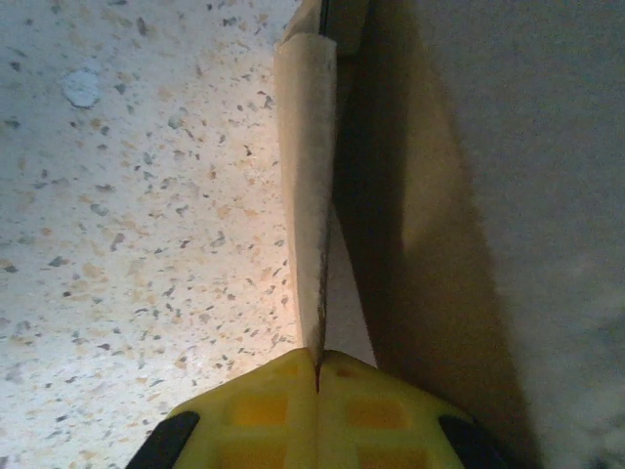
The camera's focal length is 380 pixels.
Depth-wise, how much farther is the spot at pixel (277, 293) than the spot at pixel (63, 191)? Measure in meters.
0.043m.

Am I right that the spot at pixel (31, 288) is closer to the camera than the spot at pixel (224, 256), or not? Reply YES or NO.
YES.

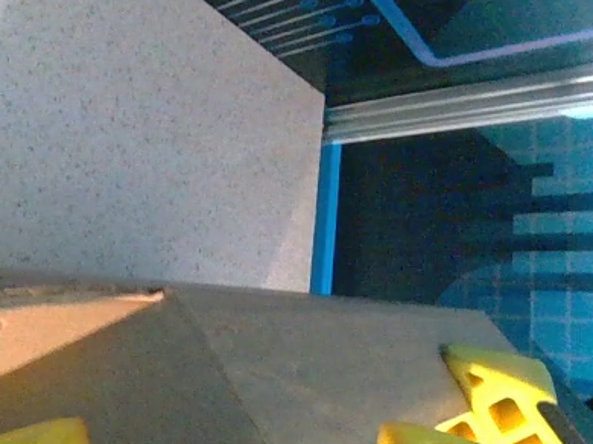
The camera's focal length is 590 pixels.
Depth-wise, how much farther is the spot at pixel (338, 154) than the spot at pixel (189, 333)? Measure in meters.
0.708m.

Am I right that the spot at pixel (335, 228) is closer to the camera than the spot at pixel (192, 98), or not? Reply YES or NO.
NO.

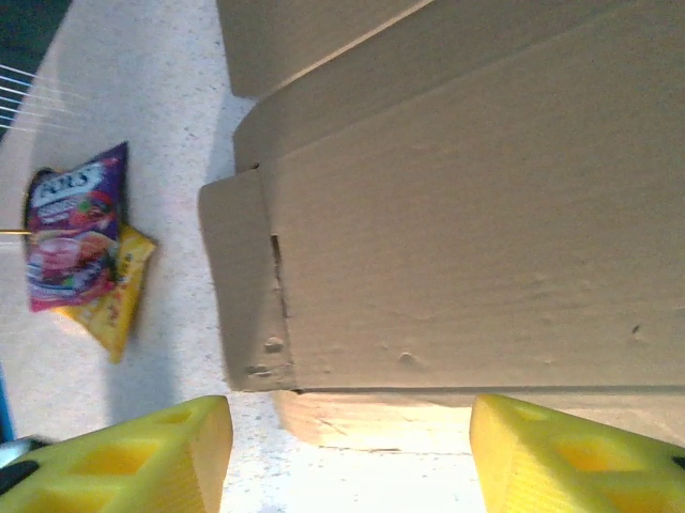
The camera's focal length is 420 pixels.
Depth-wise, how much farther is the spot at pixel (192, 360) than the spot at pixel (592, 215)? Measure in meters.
0.207m.

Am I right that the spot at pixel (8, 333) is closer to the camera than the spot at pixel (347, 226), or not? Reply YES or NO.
NO.

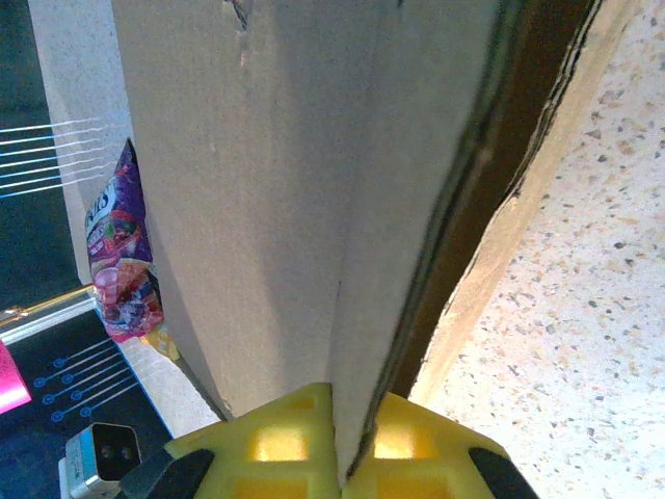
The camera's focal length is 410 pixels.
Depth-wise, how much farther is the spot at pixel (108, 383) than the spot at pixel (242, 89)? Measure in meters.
0.603m.

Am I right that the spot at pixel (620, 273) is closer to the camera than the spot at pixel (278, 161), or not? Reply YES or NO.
YES.

